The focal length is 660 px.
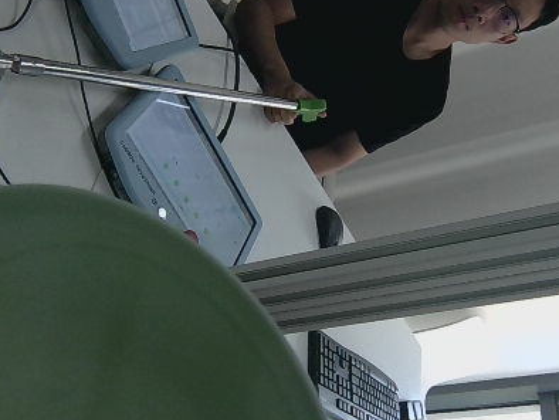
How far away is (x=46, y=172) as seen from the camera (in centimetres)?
73.0

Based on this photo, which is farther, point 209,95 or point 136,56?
point 209,95

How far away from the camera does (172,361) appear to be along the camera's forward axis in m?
0.210

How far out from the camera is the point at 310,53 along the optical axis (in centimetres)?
147.8

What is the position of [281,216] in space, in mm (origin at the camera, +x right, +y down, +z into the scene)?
(4, 12, 1210)

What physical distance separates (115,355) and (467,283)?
29.6 centimetres

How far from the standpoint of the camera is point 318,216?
1364 millimetres

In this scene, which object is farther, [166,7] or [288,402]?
[166,7]

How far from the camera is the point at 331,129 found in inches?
61.32

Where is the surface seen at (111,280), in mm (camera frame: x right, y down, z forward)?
(-53, 22, 210)

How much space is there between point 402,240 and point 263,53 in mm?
965

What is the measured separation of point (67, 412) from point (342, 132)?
4.582ft

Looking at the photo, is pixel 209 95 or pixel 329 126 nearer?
pixel 209 95

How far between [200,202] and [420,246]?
0.535 meters

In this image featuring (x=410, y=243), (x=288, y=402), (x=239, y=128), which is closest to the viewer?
(x=288, y=402)

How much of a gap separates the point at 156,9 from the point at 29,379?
0.818 m

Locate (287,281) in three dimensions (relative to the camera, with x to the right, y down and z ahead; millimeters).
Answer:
(6, 52, 481)

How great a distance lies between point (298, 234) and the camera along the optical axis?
1261mm

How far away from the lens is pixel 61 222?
0.206m

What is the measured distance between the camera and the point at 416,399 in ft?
5.517

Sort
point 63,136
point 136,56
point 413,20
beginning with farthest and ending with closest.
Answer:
1. point 413,20
2. point 136,56
3. point 63,136

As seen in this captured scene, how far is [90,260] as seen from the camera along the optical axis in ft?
0.686

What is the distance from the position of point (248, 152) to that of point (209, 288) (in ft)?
3.115
